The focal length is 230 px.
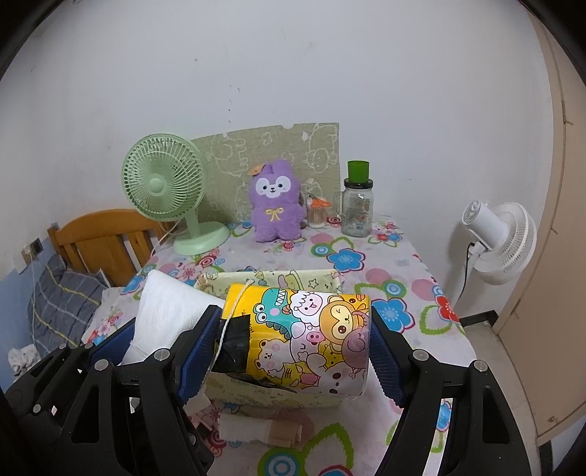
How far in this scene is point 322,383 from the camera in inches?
3.24

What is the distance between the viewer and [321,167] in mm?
608

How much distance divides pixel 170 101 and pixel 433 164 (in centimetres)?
83.3

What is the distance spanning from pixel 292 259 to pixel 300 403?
0.330 meters

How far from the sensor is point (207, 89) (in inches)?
19.23

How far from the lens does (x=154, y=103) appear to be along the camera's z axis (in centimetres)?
49.5

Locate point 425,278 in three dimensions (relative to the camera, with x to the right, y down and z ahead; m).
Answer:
(0.269, 0.056, 0.394)

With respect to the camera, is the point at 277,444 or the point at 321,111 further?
the point at 321,111

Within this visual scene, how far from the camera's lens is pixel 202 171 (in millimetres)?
441

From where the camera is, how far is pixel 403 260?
455 mm

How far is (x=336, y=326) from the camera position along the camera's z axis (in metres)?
0.095

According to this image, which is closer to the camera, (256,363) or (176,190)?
(256,363)

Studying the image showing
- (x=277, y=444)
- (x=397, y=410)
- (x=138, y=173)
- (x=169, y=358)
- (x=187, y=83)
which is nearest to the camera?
(x=169, y=358)

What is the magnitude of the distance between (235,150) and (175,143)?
0.743 ft

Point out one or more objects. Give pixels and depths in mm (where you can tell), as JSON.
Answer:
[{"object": "pale yellow fabric basket", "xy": [293, 278], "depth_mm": 301}, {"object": "yellow cartoon-print tissue pack", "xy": [308, 341], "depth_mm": 93}, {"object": "white floor fan", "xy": [502, 241]}]

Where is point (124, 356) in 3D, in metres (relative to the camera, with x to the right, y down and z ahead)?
(-0.109, 0.069, 0.105)

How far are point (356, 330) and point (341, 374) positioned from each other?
21 millimetres

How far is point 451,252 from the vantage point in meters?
0.726
